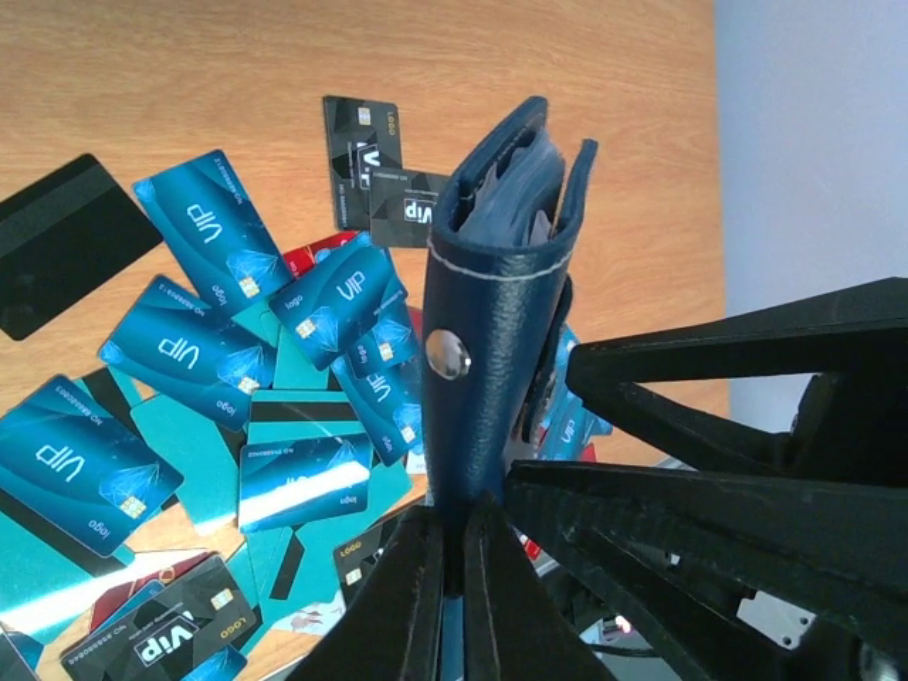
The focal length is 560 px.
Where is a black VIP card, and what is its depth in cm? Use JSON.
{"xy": [363, 128], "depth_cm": 36.6}
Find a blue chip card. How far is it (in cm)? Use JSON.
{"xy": [196, 202], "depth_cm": 30.7}
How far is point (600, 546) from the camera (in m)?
0.11
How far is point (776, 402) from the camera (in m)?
0.69
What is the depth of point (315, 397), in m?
0.35
